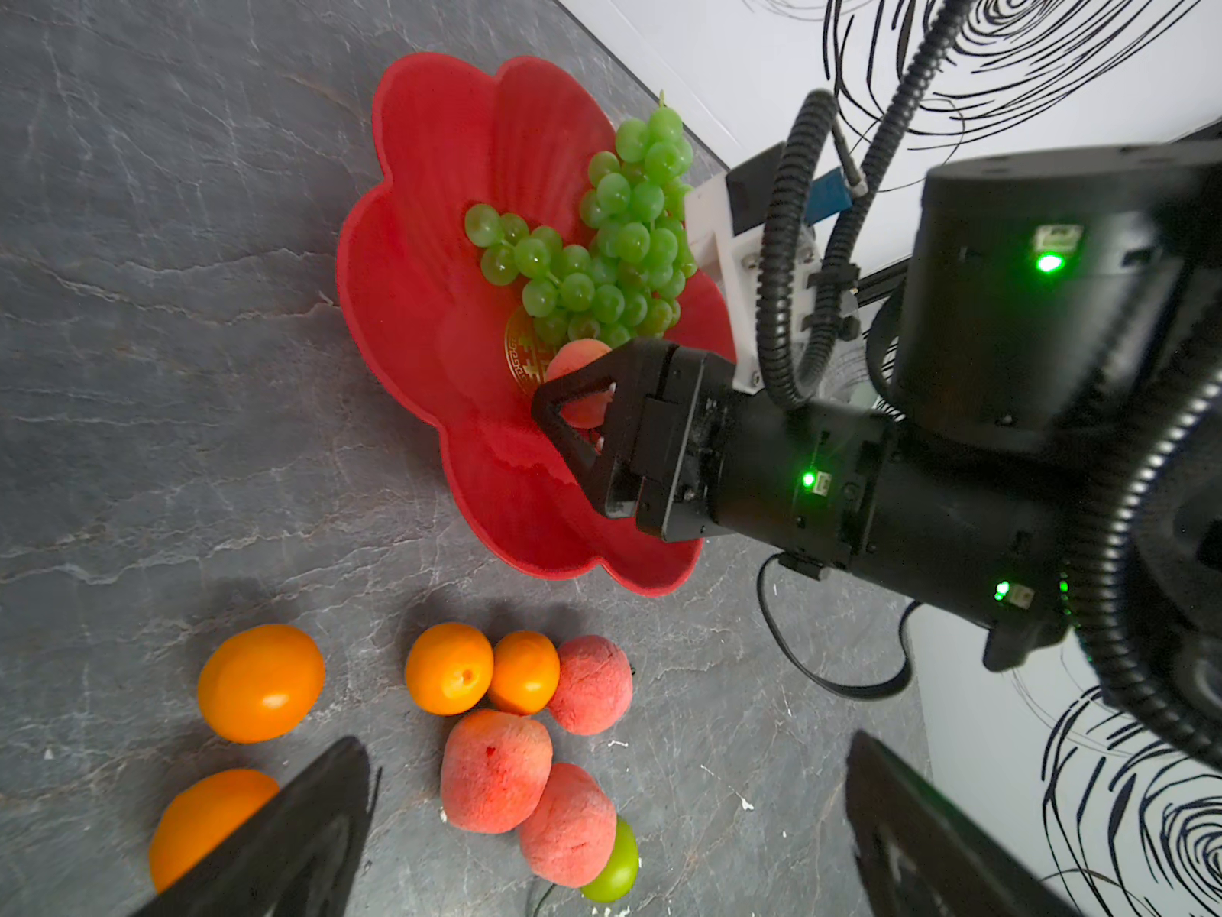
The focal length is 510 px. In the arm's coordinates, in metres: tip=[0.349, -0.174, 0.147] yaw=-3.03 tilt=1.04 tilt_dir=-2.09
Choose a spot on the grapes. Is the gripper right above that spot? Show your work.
Grapes: at (627, 240)
Going straight down, the gripper lands at: (340, 696)
Gap right in the image: about 0.090 m
Gap up in the image: about 0.203 m
Image right, in the arm's axes = (cos(yaw), sin(yaw)) = (cos(-3.03), sin(-3.03)) = (-0.994, -0.111)
Image up, in the arm's axes = (-sin(yaw), cos(yaw)) = (0.111, -0.994)
Move = gap right * image right + gap up * image up = 0.090 * (-0.994, -0.111) + 0.203 * (0.111, -0.994) = (-0.067, -0.212) m
New position = tip + move = (0.349, -0.174) + (-0.067, -0.212) = (0.282, -0.386) m
Distance to move = sqrt((-0.067)^2 + (-0.212)^2) = 0.222 m
Lined up (within 0.02 m)? 0.222 >= 0.02, so no
